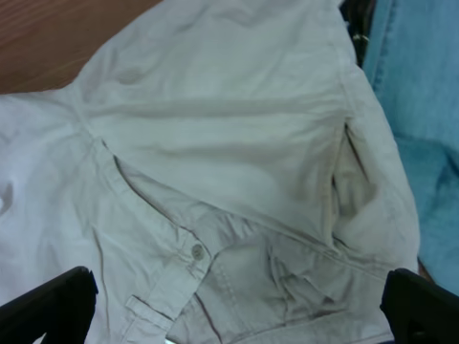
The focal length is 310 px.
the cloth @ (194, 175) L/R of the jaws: left
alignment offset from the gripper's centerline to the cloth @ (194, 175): 5.3 cm to the left; 8.2 cm down
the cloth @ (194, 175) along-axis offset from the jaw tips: 25.0 cm
